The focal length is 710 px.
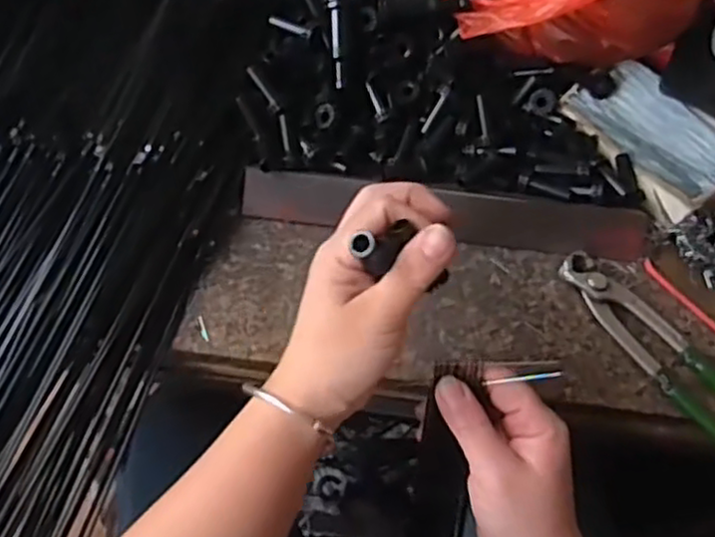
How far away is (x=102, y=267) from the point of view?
44.8 cm

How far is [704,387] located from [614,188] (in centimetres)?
14.8

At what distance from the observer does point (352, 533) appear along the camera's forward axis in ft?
3.677

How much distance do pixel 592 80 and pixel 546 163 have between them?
8.1 cm

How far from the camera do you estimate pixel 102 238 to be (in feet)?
1.480

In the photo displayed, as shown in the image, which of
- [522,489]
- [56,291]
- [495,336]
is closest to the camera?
[522,489]

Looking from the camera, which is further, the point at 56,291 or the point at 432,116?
the point at 432,116

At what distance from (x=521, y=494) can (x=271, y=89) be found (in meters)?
0.317

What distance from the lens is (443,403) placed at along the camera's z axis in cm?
38.3

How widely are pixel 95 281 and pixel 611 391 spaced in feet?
1.129

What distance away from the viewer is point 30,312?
16.93 inches

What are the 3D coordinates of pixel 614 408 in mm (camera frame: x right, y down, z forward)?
(166, 91, 473)

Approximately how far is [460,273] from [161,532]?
0.897 ft

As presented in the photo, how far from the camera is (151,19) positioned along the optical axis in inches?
19.87

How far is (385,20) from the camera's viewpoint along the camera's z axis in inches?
20.42

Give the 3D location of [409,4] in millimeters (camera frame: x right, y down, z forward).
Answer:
(37, -193, 515)

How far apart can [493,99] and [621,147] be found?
10.1 cm

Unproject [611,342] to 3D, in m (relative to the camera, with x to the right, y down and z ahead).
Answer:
(0.172, 0.050, 0.494)

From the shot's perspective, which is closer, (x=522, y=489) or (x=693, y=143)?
(x=522, y=489)

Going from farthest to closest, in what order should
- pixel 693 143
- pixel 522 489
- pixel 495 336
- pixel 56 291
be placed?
pixel 693 143, pixel 495 336, pixel 56 291, pixel 522 489

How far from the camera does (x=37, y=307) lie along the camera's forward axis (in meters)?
0.432

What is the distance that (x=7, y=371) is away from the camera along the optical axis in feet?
1.367

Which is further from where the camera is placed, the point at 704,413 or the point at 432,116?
the point at 432,116
